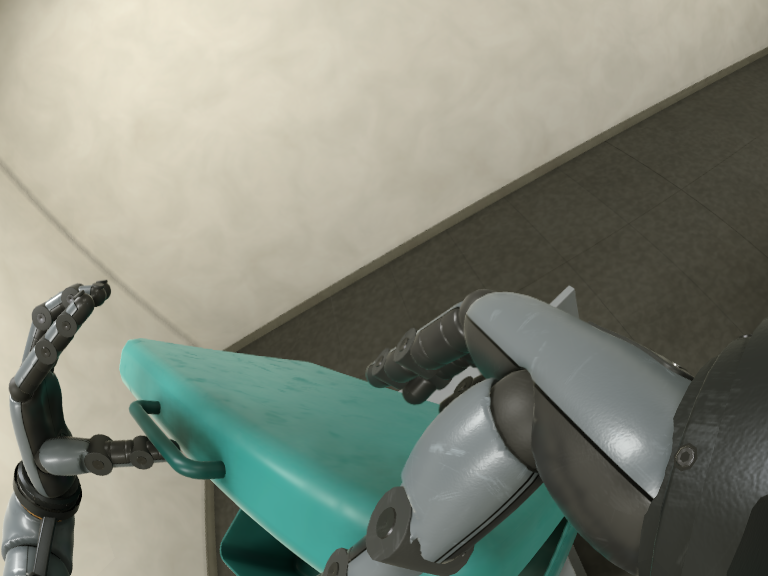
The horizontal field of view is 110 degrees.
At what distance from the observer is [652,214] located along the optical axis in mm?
2063

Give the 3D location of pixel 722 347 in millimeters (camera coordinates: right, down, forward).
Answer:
(1610, 283, 1402)

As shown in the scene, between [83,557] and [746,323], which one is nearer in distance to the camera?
[83,557]

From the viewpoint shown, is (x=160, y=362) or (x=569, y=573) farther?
(x=569, y=573)

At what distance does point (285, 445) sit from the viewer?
21.2 cm

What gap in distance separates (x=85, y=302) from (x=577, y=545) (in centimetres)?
177.2

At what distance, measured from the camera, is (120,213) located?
2.183 meters

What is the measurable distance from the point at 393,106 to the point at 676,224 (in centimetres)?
186.7

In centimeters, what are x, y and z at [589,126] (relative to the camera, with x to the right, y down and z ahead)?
(156.0, -122.6, 258.2)

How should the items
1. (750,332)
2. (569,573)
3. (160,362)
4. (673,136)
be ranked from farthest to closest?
(673,136) > (750,332) > (569,573) > (160,362)

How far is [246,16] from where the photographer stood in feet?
5.560

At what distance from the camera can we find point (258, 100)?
79.39 inches

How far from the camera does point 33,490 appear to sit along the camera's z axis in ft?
0.648

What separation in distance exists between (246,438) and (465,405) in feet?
0.586

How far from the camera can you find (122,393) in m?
2.047

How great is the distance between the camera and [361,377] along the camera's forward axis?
2.380 meters

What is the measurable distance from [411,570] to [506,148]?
2.826m

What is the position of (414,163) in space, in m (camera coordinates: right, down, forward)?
(0.199, -0.810, 2.506)

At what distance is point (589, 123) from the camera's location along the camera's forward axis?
2.565m

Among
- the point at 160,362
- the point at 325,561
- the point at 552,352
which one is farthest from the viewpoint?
the point at 160,362

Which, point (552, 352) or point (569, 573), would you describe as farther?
point (569, 573)

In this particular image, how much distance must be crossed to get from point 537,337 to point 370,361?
2.385 meters

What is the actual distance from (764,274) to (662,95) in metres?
1.894
